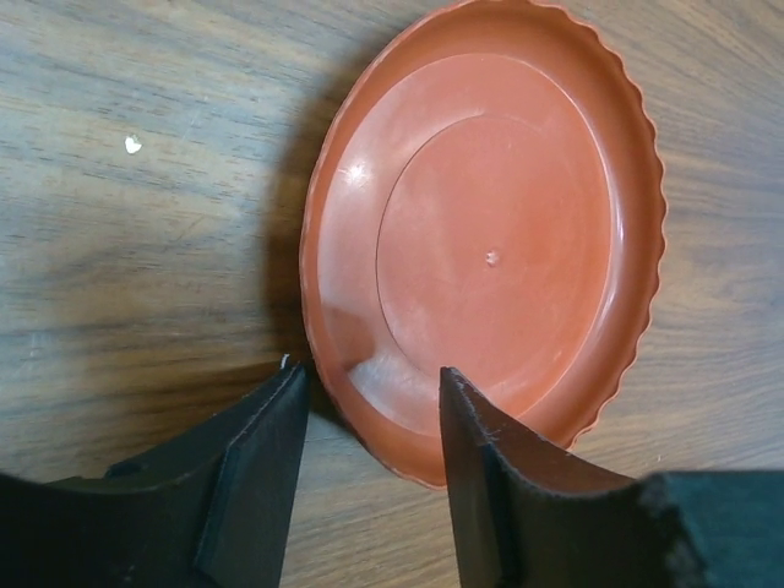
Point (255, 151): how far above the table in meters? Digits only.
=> 0.000
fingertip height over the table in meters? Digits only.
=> 0.016
